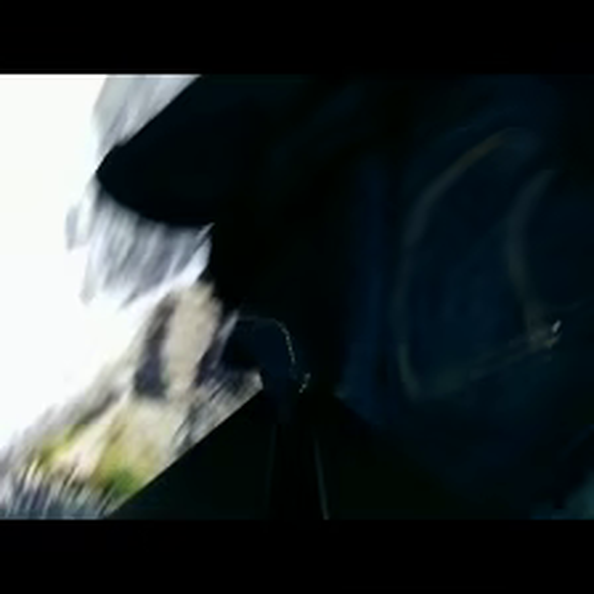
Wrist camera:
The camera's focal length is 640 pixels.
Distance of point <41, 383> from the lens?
10.4 in
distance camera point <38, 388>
10.4 in
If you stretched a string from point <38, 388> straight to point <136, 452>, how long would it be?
2.1 in
